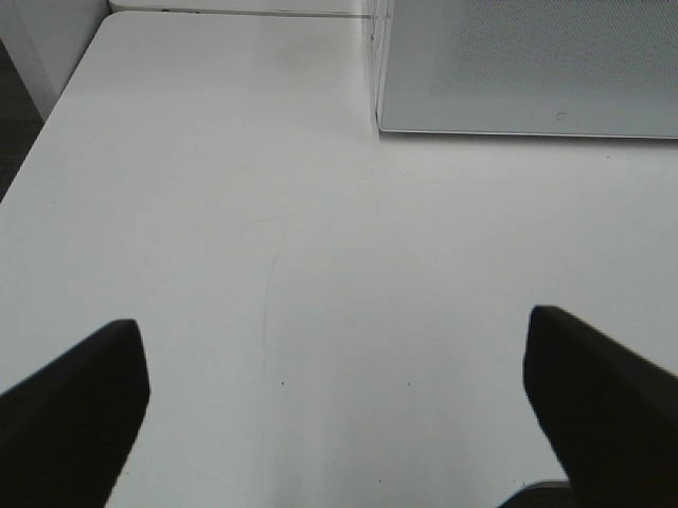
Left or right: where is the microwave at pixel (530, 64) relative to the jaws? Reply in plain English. Looks like right.
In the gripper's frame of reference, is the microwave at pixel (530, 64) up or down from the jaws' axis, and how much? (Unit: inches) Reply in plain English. That's 2 inches up, gripper frame.
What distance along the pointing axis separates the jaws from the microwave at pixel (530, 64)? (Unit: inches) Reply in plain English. Close to 15 inches.
